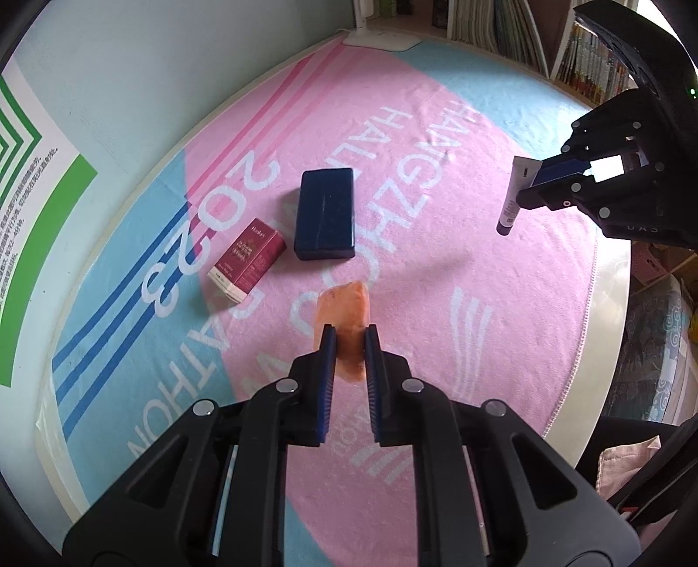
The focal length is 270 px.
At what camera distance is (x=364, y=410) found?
18.3 centimetres

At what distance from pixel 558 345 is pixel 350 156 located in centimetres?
28.3

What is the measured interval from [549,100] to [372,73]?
1.080 feet

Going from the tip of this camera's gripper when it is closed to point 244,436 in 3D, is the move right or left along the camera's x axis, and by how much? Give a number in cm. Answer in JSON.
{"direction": "left", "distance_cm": 2.5}

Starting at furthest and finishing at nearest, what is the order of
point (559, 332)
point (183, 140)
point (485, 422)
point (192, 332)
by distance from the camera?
point (183, 140)
point (192, 332)
point (559, 332)
point (485, 422)

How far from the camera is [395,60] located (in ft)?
1.22

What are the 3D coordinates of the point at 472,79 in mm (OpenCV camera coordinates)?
(208, -329, 335)

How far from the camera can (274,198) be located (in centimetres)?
26.6

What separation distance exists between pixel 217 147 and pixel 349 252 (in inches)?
10.51

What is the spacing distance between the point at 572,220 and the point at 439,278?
186mm

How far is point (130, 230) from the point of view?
0.28m

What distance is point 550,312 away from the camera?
0.628ft

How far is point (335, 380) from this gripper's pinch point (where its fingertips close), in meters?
0.08

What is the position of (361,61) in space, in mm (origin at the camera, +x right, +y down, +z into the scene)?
(21, -382, 377)

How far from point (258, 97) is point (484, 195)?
377mm

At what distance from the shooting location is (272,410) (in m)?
0.06

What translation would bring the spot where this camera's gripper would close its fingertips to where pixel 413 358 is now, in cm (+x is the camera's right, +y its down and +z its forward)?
(4.8, 3.0, 6.4)

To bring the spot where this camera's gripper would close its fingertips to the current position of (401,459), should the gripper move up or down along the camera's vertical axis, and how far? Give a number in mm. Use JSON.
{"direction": "down", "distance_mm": 105}

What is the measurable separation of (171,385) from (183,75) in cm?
45.3

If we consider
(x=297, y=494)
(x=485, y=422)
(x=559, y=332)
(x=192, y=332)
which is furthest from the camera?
(x=192, y=332)

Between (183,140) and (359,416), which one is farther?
(183,140)

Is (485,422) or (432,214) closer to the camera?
(485,422)

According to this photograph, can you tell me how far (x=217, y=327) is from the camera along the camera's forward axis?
0.22 m

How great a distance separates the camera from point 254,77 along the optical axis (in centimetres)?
40.6

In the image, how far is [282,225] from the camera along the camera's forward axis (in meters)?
0.25

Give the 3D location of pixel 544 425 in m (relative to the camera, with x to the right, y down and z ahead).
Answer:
(0.163, 0.128, 0.156)

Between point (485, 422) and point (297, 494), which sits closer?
point (485, 422)
